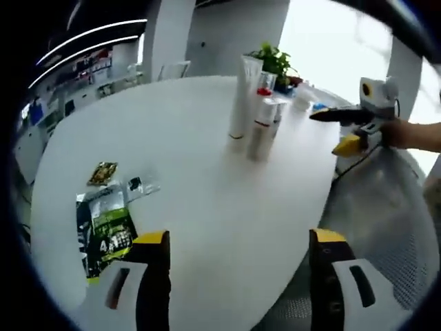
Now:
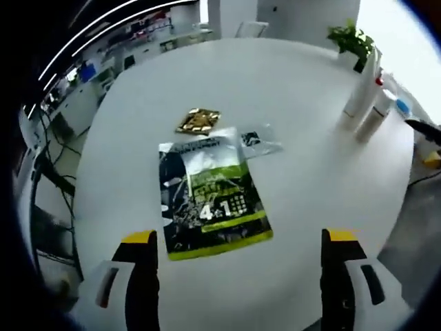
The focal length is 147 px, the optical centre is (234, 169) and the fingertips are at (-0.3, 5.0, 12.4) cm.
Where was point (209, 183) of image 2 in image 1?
[103, 223]
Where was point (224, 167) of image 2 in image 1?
[113, 211]
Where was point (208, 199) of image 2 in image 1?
[104, 236]
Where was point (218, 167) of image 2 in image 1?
[109, 211]
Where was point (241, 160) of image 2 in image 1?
[125, 203]
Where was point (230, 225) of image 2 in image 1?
[118, 255]
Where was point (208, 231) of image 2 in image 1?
[105, 260]
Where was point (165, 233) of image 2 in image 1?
[83, 264]
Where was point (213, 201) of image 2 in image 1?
[107, 237]
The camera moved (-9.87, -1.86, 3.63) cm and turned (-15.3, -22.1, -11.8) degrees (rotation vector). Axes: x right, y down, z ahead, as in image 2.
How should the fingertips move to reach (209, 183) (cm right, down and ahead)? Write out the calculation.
In image 1: (103, 223)
Lens distortion: too large to triangulate
Estimated depth ~ 17.3 cm
Right of the camera ~ -3.1 cm
Down from the camera ~ 1.6 cm
From the fingertips = (right, down, depth) - fingertips = (-3.1, 1.6, 17.3) - (-0.3, 5.0, 12.4) = (-2.8, -3.4, 4.9) cm
Between the fingers? no
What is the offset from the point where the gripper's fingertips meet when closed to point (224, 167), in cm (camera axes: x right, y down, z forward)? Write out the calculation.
In image 1: (113, 211)
Lens distortion: too large to triangulate
Estimated depth ~ 18.4 cm
Right of the camera = (x - centre x) * depth / focal length = (224 - 234) * 18.4 / 147 = -1.3 cm
Down from the camera = (y - centre y) * depth / focal length = (167 - 169) * 18.4 / 147 = -0.3 cm
From the fingertips = (right, down, depth) - fingertips = (-1.3, -0.3, 18.4) - (-0.3, 5.0, 12.4) = (-1.0, -5.3, 6.0) cm
Between the fingers? no
